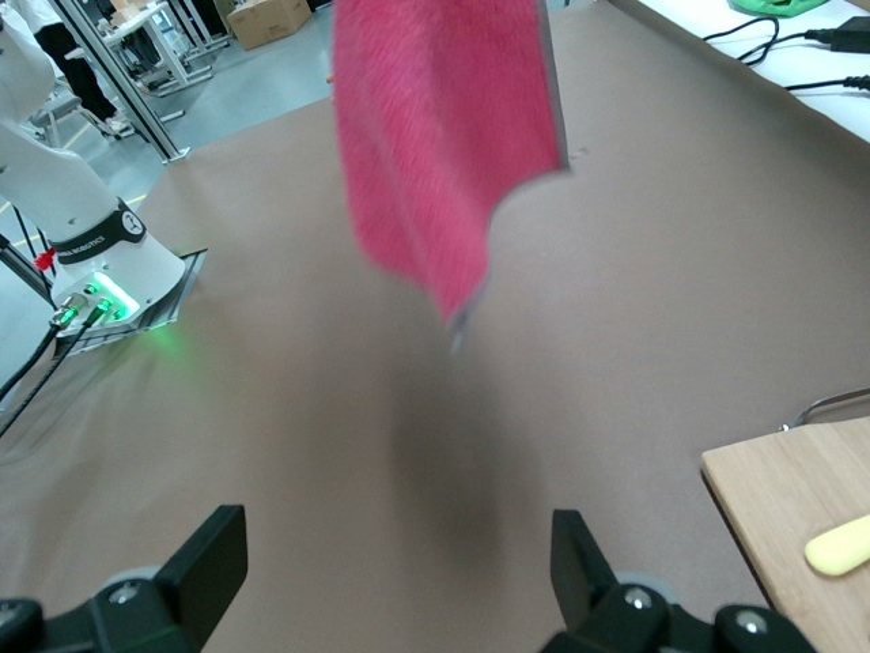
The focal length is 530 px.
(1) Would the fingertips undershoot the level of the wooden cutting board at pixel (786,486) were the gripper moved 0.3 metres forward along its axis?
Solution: Nope
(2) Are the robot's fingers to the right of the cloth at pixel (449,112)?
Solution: Nope
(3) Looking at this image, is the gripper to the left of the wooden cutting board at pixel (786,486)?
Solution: Yep
